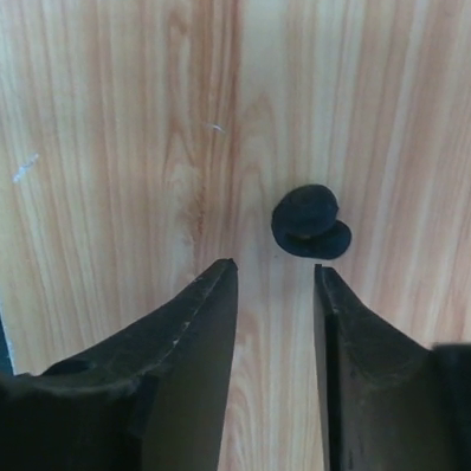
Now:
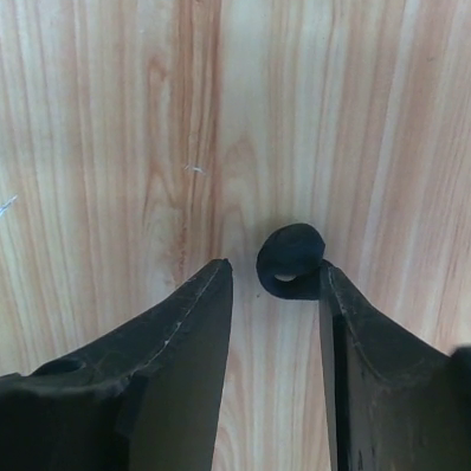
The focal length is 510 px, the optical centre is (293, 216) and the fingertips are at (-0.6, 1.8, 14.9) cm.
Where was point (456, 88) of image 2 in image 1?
out of view
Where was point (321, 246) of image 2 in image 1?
[334, 208]
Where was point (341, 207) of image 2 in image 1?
[357, 164]
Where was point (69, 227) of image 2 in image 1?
[89, 188]
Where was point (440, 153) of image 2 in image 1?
[456, 110]
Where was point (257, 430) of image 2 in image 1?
[273, 392]
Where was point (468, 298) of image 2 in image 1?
out of view
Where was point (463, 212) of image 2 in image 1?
out of view
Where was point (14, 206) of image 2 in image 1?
[36, 165]
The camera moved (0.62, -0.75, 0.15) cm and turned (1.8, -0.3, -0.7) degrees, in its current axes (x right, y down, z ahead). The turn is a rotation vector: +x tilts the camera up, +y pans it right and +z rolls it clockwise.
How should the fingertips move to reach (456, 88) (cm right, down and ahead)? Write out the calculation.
Match in image 1: out of view, so can't triangulate
Estimated depth ≈ 14.4 cm
Right of the camera = (x - centre x) * depth / focal length = (456 - 293) * 14.4 / 510 = 4.6 cm
Down from the camera = (y - centre y) * depth / focal length = (88 - 216) * 14.4 / 510 = -3.6 cm
From the fingertips = (right, down, depth) - fingertips = (4.6, -3.6, 14.4) - (-0.6, 1.8, 14.9) = (5.2, -5.4, -0.5) cm
Would the fingertips close on that exact spot? no
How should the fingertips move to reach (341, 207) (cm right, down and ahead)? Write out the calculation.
Match in image 1: (357, 164)
Lens distortion: small
Without the rotation = (357, 164) rotated by (-1.8, 0.3, 0.7) degrees = (360, 181)
Disparity in y = 181 - 207 = -26 px
Pixels from centre = 181 - 216 = -35 px
Depth = (focal length * move down - pixels from centre * move ahead) / disparity = (510 * (-0.75) - (-35) * 0.15) / (-26) = (-382.5 - (-5.25)) / (-26) = -377.25 / (-26) = 14.5 cm
Right of the camera = (x - centre x) * depth / focal length = (341 - 293) * 14.5 / 510 = 1.4 cm
Down from the camera = (y - centre y) * depth / focal length = (207 - 216) * 14.5 / 510 = -0.3 cm
From the fingertips = (right, down, depth) - fingertips = (1.4, -0.3, 14.5) - (-0.6, 1.8, 14.9) = (2.0, -2.1, -0.4) cm
Would the fingertips close on that exact spot? maybe
